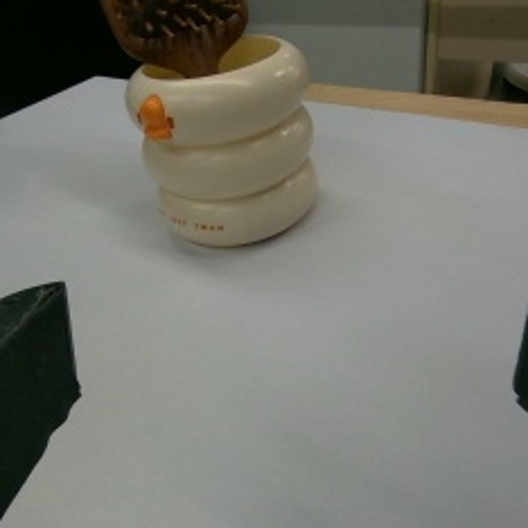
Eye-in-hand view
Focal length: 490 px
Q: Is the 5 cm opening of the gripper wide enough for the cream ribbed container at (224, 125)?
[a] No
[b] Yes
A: a
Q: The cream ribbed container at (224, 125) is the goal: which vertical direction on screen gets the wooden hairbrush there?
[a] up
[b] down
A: b
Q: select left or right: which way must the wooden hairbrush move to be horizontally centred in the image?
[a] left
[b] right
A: b
